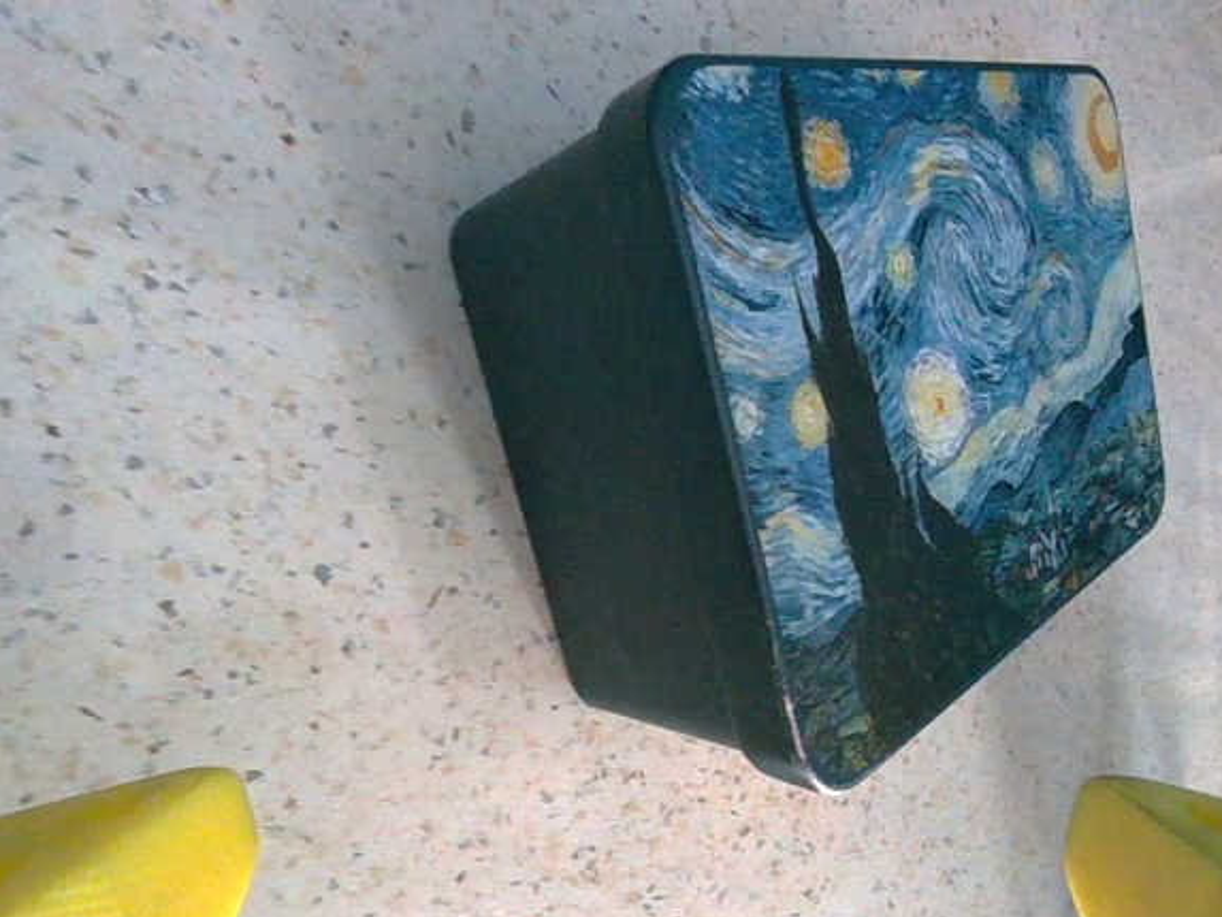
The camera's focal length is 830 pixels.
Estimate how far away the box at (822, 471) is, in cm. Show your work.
True size ~ 12.7 cm
Opposite edges: (767, 58), (863, 774)
Size in the image = sqrt((863 - 767)**2 + (774 - 58)**2) = 722 px
Distance from the camera = focal length * true size / size in the image = 830 * 12.7 / 722 = 14.6 cm
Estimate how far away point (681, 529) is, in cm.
14.8
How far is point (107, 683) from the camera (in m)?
0.14
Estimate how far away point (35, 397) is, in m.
0.14
